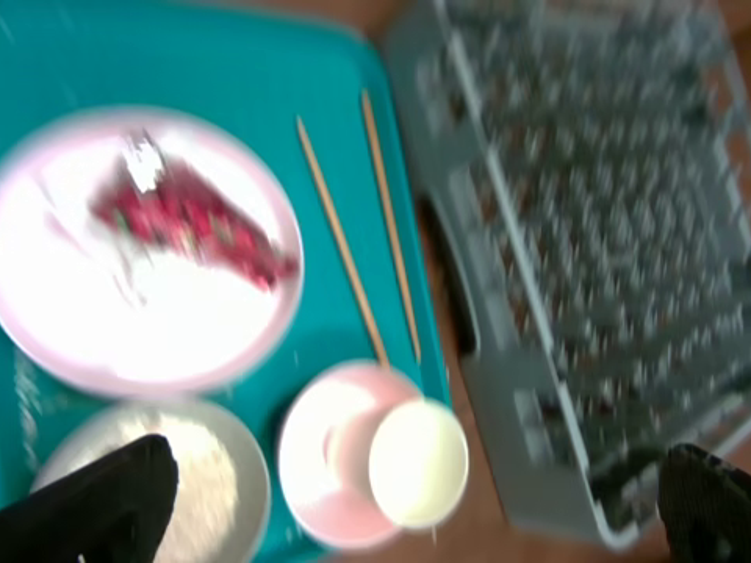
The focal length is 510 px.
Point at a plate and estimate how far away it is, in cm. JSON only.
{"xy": [169, 346], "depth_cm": 33.2}
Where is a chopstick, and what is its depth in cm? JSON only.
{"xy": [304, 138], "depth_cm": 41.4}
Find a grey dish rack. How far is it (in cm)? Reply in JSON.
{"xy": [590, 166], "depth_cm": 57.2}
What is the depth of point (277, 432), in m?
0.362
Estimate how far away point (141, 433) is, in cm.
30.3
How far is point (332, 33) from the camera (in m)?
0.432
